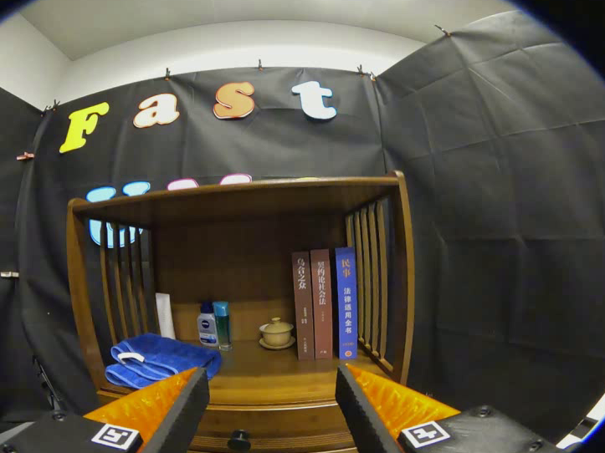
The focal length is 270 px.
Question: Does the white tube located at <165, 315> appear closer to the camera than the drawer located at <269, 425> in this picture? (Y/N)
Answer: N.

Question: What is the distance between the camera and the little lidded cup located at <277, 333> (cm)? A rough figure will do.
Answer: 59 centimetres.

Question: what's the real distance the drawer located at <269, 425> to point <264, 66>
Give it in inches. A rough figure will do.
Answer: 68 inches.

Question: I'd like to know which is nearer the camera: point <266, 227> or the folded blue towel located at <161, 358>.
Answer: The folded blue towel located at <161, 358>.

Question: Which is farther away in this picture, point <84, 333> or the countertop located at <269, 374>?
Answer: The countertop located at <269, 374>.

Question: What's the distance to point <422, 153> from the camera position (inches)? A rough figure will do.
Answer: 42 inches.

